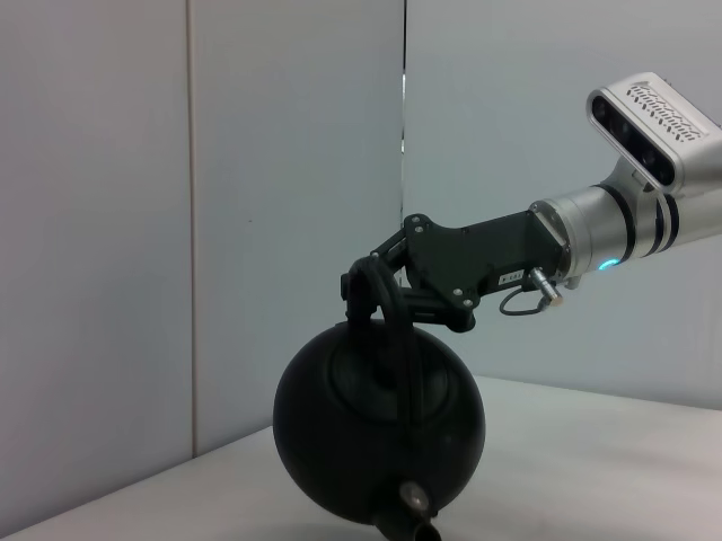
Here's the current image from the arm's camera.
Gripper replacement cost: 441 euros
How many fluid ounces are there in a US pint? 16 fluid ounces
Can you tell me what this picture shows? A silver robot arm with a black gripper holds a round black kettle by its handle over a white surface, with pale grey panels behind.
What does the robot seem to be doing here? It seems to be lifting or pouring from a black kettle.
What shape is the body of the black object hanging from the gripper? Round
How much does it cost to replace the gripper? 441 euros
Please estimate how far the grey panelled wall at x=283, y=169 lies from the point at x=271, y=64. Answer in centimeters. 10.1 centimetres
